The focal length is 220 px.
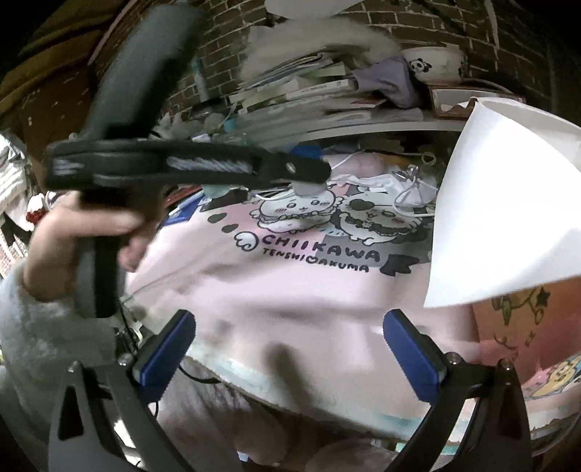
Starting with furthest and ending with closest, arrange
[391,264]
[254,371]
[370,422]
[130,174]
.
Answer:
[391,264] > [254,371] > [370,422] > [130,174]

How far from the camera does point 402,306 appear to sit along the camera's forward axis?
14.6 centimetres

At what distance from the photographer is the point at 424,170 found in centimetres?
27.1

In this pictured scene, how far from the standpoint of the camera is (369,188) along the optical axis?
0.928ft

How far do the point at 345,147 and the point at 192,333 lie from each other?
32.1cm

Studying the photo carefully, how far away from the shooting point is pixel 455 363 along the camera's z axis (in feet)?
0.195

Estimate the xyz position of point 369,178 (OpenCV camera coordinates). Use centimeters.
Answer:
(11.1, -9.4, 28.9)

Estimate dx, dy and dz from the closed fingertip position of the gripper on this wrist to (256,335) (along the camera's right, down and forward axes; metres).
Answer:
(-0.026, 0.030, 0.025)

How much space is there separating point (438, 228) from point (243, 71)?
54.0cm

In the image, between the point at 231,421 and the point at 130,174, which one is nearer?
the point at 130,174

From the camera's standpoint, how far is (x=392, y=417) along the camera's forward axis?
0.296ft

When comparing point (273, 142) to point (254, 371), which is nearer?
point (254, 371)

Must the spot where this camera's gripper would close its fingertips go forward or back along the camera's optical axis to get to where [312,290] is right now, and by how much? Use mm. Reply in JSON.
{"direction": "forward", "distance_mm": 48}

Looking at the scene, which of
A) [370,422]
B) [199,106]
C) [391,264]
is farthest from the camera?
[199,106]

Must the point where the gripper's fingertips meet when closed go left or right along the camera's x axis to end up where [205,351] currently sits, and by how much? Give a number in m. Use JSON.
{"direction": "left", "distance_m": 0.067}

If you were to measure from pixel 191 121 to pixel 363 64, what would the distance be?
1.540ft

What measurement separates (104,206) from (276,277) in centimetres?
14.9

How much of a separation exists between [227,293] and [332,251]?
0.343 feet

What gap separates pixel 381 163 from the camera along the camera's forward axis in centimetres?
28.7

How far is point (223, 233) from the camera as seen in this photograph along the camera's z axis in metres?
0.267

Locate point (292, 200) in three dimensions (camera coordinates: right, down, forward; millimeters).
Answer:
(3, -61, 295)

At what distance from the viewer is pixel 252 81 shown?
1.118ft

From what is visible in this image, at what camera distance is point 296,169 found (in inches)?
5.27

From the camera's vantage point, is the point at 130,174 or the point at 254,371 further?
the point at 254,371

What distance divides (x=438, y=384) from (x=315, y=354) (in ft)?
0.300

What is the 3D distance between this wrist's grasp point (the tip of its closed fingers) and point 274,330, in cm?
3.9

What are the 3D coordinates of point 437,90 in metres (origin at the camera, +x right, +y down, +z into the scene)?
(0.198, -0.208, 0.192)
